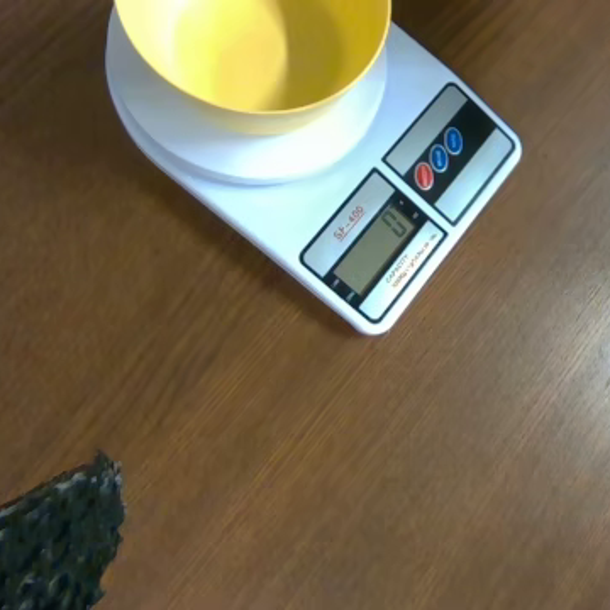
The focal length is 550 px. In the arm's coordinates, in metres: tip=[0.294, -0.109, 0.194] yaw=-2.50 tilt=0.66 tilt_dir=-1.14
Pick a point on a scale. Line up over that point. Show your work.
Scale: pixel (356, 194)
Spot straight below the gripper: (321, 437)
Gap right in the picture ~ 0.014 m
Gap up in the picture ~ 0.131 m
Picture right, in the arm's axes = (cos(yaw), sin(yaw)) = (cos(-2.50), sin(-2.50)) = (-0.801, -0.598)
Picture up, in the arm's axes = (-sin(yaw), cos(yaw)) = (0.598, -0.801)
Move = gap right * picture right + gap up * picture up = 0.014 * (-0.801, -0.598) + 0.131 * (0.598, -0.801) = (0.067, -0.113) m
Target = tip + move = (0.294, -0.109) + (0.067, -0.113) = (0.361, -0.222) m
Distance to move = sqrt(0.067**2 + (-0.113)**2) = 0.131 m
Lined up already (within 0.02 m)? 0.131 >= 0.02, so no
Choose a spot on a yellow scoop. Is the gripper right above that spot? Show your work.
Yellow scoop: pixel (266, 58)
Spot straight below the gripper: (321, 437)
Gap right in the picture ~ -0.036 m
Gap up in the picture ~ 0.193 m
Picture right, in the arm's axes = (cos(yaw), sin(yaw)) = (cos(-2.50), sin(-2.50)) = (-0.801, -0.598)
Picture up, in the arm's axes = (-sin(yaw), cos(yaw)) = (0.598, -0.801)
Move = gap right * picture right + gap up * picture up = -0.036 * (-0.801, -0.598) + 0.193 * (0.598, -0.801) = (0.144, -0.133) m
Target = tip + move = (0.294, -0.109) + (0.144, -0.133) = (0.438, -0.242) m
Distance to move = sqrt(0.144**2 + (-0.133)**2) = 0.196 m
Lined up (within 0.02 m)? 0.196 >= 0.02, so no
